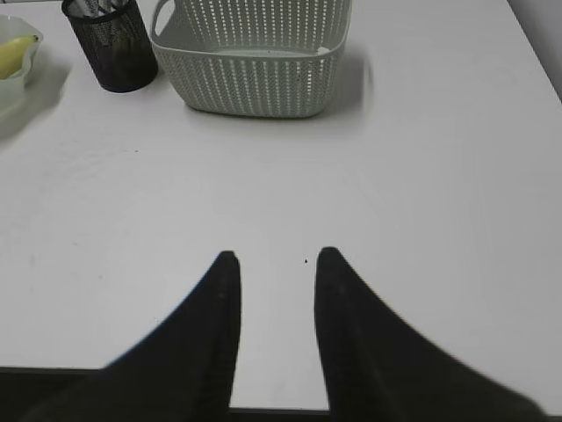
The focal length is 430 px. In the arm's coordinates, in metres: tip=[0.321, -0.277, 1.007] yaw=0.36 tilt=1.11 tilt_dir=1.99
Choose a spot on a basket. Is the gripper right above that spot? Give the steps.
Basket: pixel (242, 57)
Spot straight below the gripper: below the image
Error right in the image ≈ -0.042 m
Error up in the image ≈ 0.299 m
Image right, in the arm's axes = (cos(yaw), sin(yaw)) = (cos(0.36), sin(0.36)) = (0.936, 0.352)
Image up, in the arm's axes = (-sin(yaw), cos(yaw)) = (-0.352, 0.936)
Move = error right * image right + error up * image up = -0.042 * (0.936, 0.352) + 0.299 * (-0.352, 0.936) = (-0.145, 0.265) m
Goal = tip + move = (0.321, -0.277) + (-0.145, 0.265) = (0.176, -0.012) m
Length of the move = sqrt((-0.145)^2 + 0.265^2) = 0.302 m
Lined up (within 0.02 m)? 0.302 >= 0.02, so no
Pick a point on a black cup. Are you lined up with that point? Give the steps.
Black cup: pixel (108, 26)
Spot straight below the gripper: below the image
Error right in the image ≈ -0.191 m
Error up in the image ≈ 0.379 m
Image right, in the arm's axes = (cos(yaw), sin(yaw)) = (cos(0.36), sin(0.36)) = (0.936, 0.352)
Image up, in the arm's axes = (-sin(yaw), cos(yaw)) = (-0.352, 0.936)
Move = error right * image right + error up * image up = -0.191 * (0.936, 0.352) + 0.379 * (-0.352, 0.936) = (-0.312, 0.288) m
Goal = tip + move = (0.321, -0.277) + (-0.312, 0.288) = (0.009, 0.011) m
Length of the move = sqrt((-0.312)^2 + 0.288^2) = 0.425 m
Lined up (within 0.02 m)? 0.425 >= 0.02, so no
